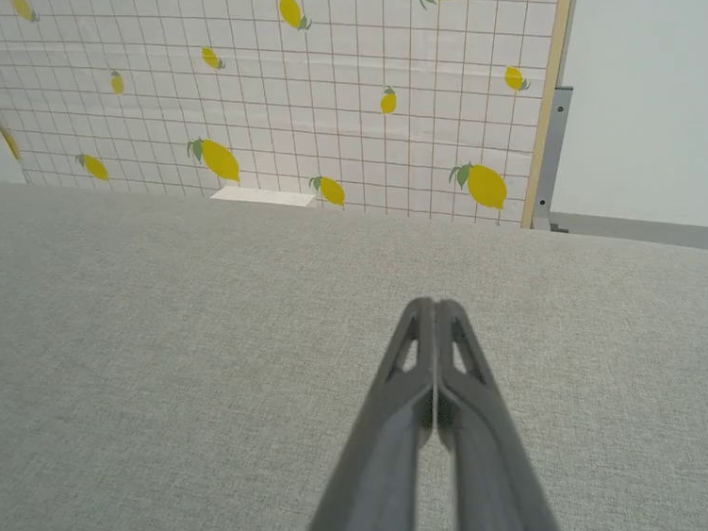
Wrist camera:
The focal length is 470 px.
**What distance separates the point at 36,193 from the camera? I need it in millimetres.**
About 581 mm

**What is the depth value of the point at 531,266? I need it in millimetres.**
About 387 mm

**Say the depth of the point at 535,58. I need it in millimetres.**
About 787 mm

